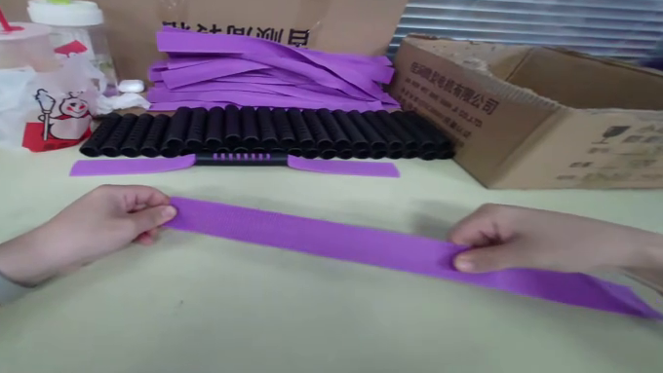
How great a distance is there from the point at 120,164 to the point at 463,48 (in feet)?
2.203

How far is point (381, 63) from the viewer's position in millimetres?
553

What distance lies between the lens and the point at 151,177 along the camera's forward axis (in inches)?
12.54

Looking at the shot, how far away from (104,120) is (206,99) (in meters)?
0.164

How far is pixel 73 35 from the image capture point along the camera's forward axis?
31.1 cm

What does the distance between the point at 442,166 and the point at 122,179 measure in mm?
412

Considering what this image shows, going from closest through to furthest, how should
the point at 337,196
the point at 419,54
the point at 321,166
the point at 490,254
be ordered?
the point at 490,254 → the point at 337,196 → the point at 321,166 → the point at 419,54

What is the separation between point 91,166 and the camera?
12.10 inches

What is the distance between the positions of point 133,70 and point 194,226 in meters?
0.459

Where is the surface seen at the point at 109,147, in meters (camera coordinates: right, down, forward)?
(-0.268, -0.060, 0.319)

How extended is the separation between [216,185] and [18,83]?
0.244 meters

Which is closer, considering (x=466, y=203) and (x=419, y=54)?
(x=466, y=203)

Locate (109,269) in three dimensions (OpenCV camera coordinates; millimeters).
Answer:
(-171, 88, 218)

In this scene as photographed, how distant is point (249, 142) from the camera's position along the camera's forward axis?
1.195 feet

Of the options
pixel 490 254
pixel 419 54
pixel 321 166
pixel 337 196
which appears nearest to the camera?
pixel 490 254

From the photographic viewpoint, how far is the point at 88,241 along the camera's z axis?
0.183m

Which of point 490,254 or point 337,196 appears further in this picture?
point 337,196

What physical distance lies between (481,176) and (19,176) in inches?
21.69

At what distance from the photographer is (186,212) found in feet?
0.845

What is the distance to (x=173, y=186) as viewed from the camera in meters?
0.315

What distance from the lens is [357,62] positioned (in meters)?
0.522

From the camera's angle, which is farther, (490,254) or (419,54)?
(419,54)

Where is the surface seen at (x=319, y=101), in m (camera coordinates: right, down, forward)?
(-0.021, -0.199, 0.532)
